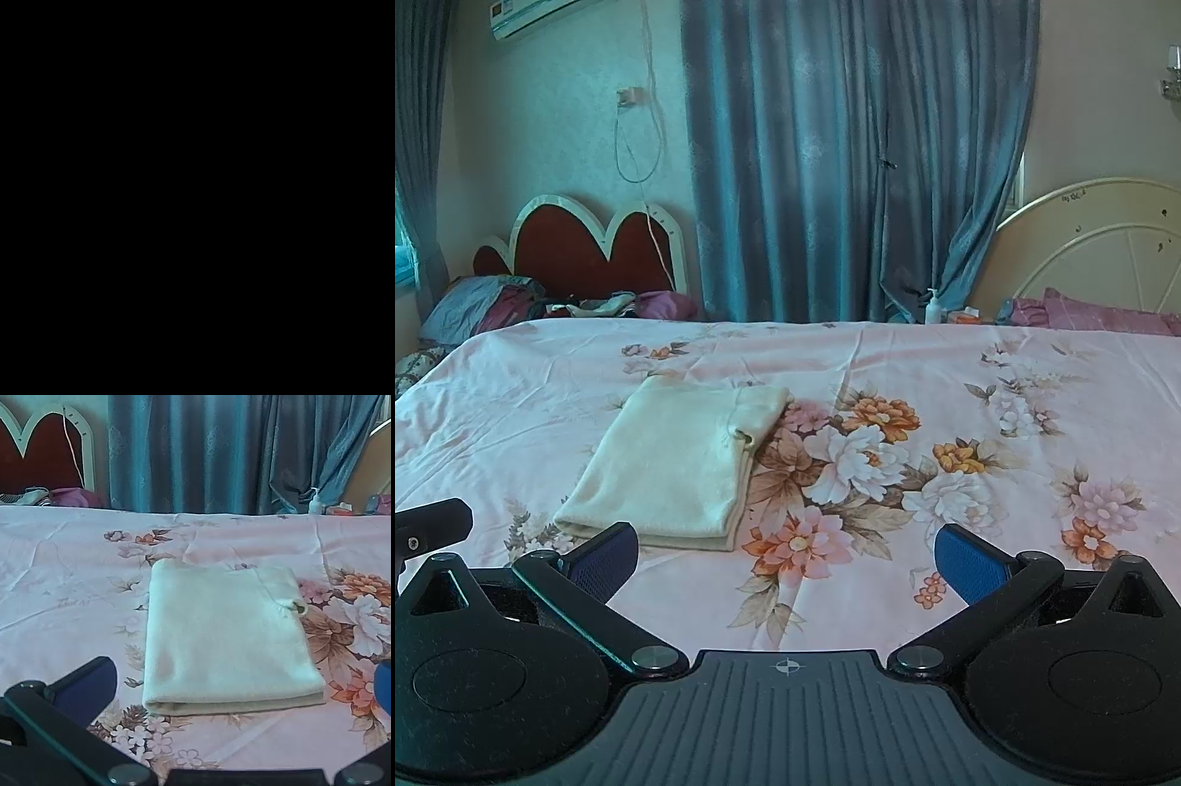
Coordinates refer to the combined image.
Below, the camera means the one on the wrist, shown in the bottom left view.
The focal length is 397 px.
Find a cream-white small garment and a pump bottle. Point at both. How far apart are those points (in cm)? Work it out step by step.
Cream-white small garment: at (228, 635), depth ≈ 44.7 cm
Pump bottle: at (314, 502), depth ≈ 182.5 cm
Gap in the image plane ≈ 50.7 cm
Depth gap = 182.5 - 44.7 = 137.8 cm
Straight-line distance = √(gap in the image plane² + depth gap²) = √(50.7² + 137.8²) = 146.8 cm
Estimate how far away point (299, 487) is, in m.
1.92
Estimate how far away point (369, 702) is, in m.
0.39
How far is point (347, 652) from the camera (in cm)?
46.0
